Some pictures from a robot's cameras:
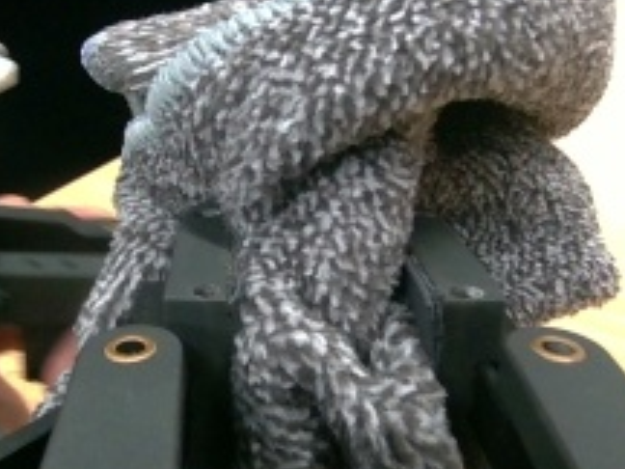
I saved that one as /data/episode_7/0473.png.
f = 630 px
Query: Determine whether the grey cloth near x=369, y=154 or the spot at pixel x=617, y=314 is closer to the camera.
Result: grey cloth near x=369, y=154
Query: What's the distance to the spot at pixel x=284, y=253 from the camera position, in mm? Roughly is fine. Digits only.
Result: 83
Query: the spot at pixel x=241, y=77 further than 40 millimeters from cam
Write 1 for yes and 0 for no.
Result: 1
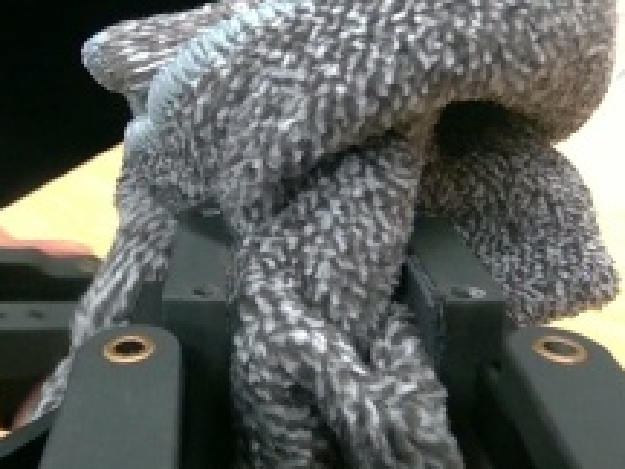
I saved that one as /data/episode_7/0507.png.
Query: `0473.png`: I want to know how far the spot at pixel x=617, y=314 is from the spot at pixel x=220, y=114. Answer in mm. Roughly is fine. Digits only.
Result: 288
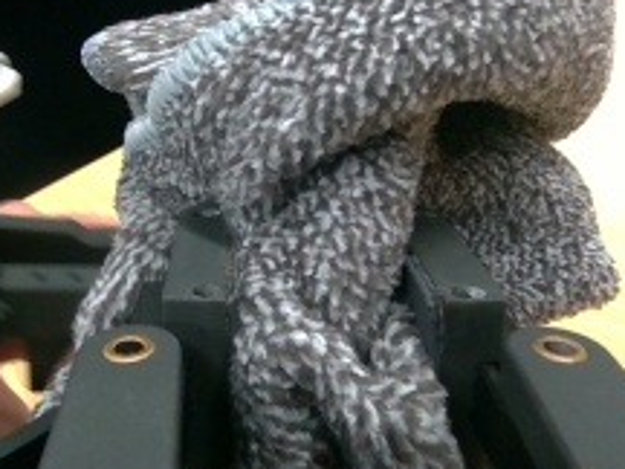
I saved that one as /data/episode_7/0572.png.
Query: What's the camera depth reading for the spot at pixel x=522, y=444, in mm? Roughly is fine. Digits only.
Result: 70
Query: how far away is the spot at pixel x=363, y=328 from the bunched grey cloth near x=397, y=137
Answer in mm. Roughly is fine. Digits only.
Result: 25
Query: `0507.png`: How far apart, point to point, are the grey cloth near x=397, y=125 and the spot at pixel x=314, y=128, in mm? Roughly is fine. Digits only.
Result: 12
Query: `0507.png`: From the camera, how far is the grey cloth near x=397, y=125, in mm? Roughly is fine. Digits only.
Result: 84
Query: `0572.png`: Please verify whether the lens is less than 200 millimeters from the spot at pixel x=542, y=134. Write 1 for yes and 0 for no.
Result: 1
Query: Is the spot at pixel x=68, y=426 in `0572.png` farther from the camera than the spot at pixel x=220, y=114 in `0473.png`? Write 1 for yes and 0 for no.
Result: 0
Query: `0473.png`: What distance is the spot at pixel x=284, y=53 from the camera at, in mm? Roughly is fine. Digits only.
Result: 82
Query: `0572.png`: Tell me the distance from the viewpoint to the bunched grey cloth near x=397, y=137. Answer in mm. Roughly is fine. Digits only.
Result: 84
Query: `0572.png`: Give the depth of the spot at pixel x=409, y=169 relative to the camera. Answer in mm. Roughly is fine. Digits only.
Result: 85
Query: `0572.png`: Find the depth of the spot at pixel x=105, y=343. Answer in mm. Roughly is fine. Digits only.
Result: 69
